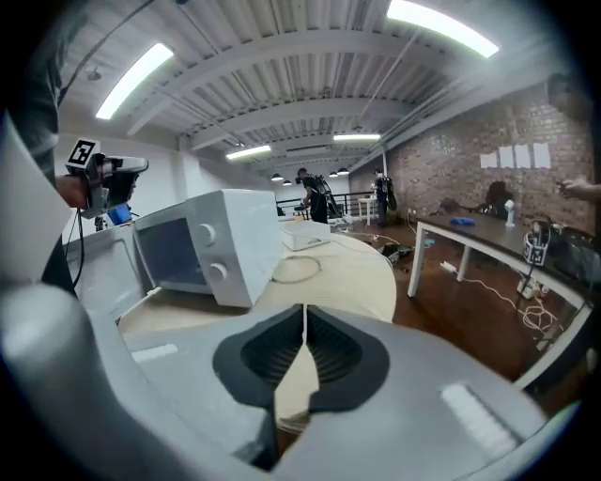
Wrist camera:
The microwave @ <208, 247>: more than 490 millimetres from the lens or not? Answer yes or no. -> no
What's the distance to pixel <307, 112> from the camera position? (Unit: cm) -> roughly 204.3 centimetres
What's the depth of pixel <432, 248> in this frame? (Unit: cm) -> roughly 166.8 centimetres
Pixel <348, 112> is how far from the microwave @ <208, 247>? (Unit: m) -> roughly 3.017 metres
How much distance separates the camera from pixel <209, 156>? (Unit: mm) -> roughly 3092 millimetres
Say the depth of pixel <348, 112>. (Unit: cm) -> roughly 198.5 centimetres
